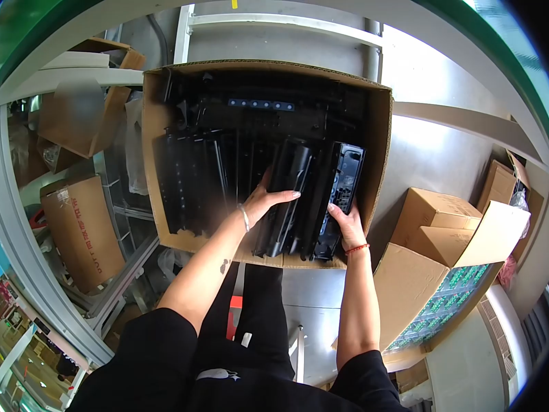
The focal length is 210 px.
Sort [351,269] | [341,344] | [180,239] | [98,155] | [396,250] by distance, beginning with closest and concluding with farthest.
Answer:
[341,344] < [351,269] < [180,239] < [396,250] < [98,155]

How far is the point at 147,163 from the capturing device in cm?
37.9

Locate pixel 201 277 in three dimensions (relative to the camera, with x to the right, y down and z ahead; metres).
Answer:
(-0.109, 0.109, 0.295)

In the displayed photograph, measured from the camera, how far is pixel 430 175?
0.82 m

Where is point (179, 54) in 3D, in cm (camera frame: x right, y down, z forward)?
(-33.8, -57.1, 57.8)

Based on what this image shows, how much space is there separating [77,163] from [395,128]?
5.180ft

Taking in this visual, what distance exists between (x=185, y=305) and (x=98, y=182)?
31.30 inches

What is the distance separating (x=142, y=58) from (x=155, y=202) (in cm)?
58.6

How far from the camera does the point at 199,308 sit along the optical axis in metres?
0.28

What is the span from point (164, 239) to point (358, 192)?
0.47m

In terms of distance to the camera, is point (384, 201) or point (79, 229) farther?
point (384, 201)

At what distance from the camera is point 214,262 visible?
317mm

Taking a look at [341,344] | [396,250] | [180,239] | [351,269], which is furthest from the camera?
[396,250]

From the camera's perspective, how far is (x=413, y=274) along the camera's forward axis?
54.7 cm

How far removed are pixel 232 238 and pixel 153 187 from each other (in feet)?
0.73

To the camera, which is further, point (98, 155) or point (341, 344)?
point (98, 155)

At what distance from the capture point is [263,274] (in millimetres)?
596

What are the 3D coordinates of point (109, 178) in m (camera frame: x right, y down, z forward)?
(-0.752, -0.132, 0.749)

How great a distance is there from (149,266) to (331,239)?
3.740 ft

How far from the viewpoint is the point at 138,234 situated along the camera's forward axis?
43.78 inches

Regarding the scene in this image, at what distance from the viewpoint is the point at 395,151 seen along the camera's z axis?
801 millimetres

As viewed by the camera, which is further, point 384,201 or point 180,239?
point 384,201

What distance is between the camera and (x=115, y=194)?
2.620ft
